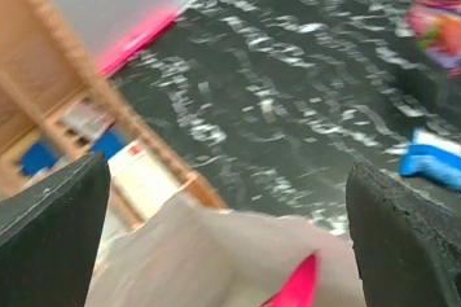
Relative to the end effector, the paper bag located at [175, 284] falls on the left.
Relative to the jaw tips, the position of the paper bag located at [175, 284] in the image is lower.
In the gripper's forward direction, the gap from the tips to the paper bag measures 8 cm.
